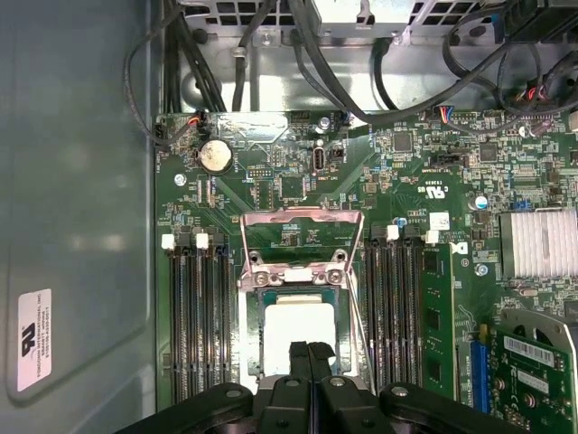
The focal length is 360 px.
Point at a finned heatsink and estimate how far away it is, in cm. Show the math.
Pixel: (537, 245)
Edge pixels: (543, 212), (546, 277)
Apparent size = sqrt((546 - 543)^2 + (277 - 212)^2) = 65 px
True size ≈ 4.2 cm
Distance from the camera = focal length * true size / apparent size = 360 * 4.2 / 65 = 23.3 cm
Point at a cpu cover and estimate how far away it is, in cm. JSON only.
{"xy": [302, 218], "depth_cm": 23.4}
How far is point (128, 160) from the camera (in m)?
0.196
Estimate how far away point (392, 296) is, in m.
0.228
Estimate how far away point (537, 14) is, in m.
0.172
